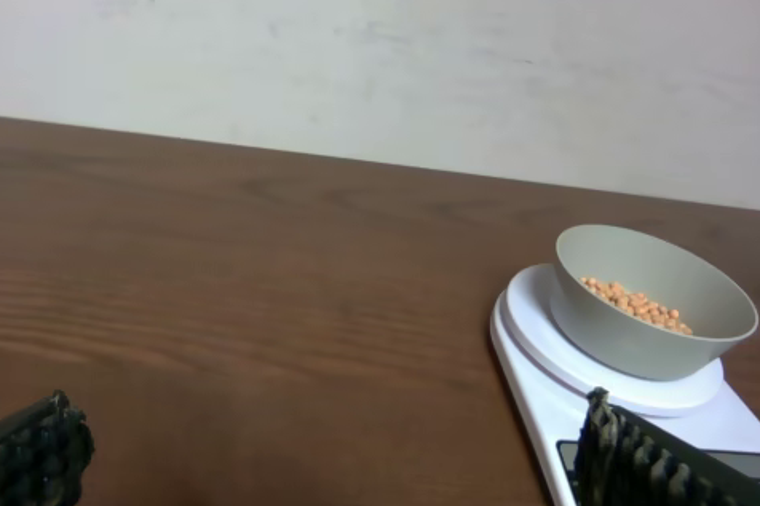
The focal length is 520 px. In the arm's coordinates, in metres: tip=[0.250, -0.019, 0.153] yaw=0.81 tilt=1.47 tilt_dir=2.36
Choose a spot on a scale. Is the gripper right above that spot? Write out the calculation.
Scale: pixel (690, 406)
Going straight down, the gripper lands: below the picture
Gap right in the picture ≈ 0.230 m
Gap up in the picture ≈ 0.146 m
Picture right, in the arm's axes = (cos(yaw), sin(yaw)) = (cos(0.81), sin(0.81)) = (0.689, 0.724)
Picture up, in the arm's axes = (-sin(yaw), cos(yaw)) = (-0.724, 0.689)
Move = gap right × picture right + gap up × picture up = 0.230 × (0.689, 0.724) + 0.146 × (-0.724, 0.689) = (0.053, 0.267) m
Target = tip + move = (0.250, -0.019) + (0.053, 0.267) = (0.303, 0.248) m
Distance to move = √(0.053² + 0.267²) = 0.272 m
Lined up (within 0.02 m)? 0.272 ≥ 0.02, so no
